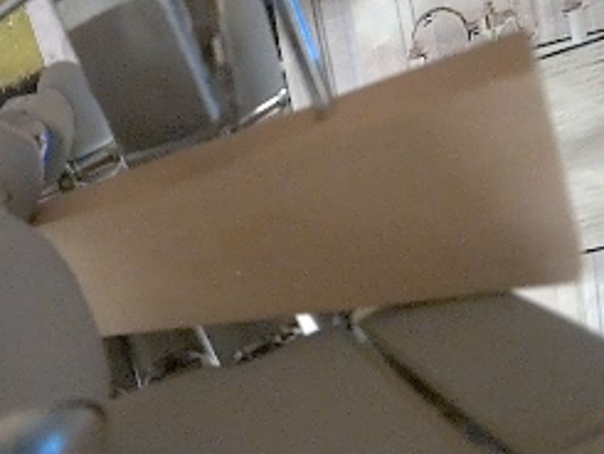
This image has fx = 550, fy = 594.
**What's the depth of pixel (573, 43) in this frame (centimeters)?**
approx. 37.3 cm

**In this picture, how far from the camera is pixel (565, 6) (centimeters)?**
approx. 36.9 cm

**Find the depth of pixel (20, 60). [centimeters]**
approx. 41.6 cm

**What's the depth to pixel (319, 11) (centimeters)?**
approx. 37.1 cm

